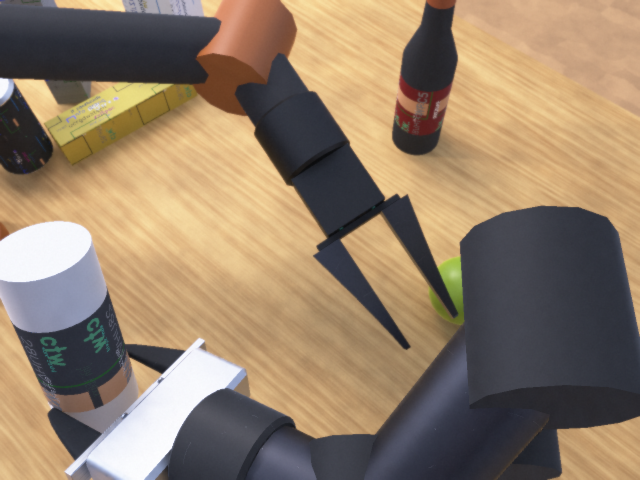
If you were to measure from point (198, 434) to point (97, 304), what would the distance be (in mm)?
103

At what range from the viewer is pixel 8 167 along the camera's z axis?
761 mm

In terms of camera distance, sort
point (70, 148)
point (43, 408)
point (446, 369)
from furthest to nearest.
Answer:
1. point (70, 148)
2. point (43, 408)
3. point (446, 369)

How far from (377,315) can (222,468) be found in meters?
0.233

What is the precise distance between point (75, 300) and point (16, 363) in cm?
34.8

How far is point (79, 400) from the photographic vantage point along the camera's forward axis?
1.356ft

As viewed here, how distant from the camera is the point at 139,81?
0.561 meters

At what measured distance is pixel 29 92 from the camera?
843 millimetres

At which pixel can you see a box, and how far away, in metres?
[113, 116], 0.768 metres

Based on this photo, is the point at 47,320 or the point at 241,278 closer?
the point at 47,320

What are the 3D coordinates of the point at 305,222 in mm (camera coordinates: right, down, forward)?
(-17, -21, 738)

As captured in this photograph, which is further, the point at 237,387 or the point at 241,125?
the point at 241,125

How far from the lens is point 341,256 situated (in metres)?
0.556

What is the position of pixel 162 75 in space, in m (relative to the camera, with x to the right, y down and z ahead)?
(-0.140, -0.147, 0.556)

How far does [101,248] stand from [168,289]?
0.326 ft

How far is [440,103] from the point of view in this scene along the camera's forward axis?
70.5cm

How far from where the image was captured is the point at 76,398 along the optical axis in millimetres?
412

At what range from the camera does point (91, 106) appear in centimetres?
77.6
